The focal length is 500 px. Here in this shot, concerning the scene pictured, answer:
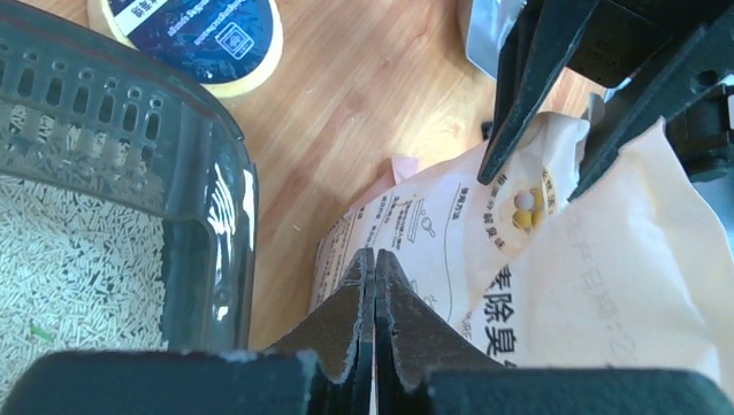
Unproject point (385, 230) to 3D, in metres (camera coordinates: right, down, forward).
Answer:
(0.011, 0.013, 0.283)

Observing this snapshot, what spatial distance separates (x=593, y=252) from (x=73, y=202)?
255mm

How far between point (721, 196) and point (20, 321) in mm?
921

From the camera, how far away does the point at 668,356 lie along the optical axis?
13.2cm

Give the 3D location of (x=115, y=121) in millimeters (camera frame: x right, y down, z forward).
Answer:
(-111, -38, 221)

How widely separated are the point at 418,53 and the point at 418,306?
375 millimetres

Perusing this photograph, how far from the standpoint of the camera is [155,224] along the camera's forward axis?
29.2cm

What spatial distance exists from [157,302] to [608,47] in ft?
0.885

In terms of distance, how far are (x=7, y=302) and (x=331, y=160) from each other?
0.697 feet

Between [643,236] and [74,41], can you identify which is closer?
[643,236]

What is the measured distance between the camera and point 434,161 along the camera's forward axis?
1.419 ft

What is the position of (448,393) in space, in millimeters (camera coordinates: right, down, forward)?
(6, 13, 34)

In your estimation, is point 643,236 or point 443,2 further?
point 443,2

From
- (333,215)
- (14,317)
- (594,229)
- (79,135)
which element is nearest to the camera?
(594,229)

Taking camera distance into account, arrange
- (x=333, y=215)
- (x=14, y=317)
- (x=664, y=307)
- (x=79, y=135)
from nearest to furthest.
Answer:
1. (x=664, y=307)
2. (x=79, y=135)
3. (x=14, y=317)
4. (x=333, y=215)

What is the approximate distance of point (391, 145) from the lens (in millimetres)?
407

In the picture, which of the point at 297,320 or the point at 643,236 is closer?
the point at 643,236

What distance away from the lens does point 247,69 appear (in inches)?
11.78

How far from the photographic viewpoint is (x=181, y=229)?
0.954 feet

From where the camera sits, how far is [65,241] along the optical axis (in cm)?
26.3

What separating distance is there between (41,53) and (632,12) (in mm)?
245

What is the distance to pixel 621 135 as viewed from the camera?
0.650ft

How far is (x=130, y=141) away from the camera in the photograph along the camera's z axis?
0.224m
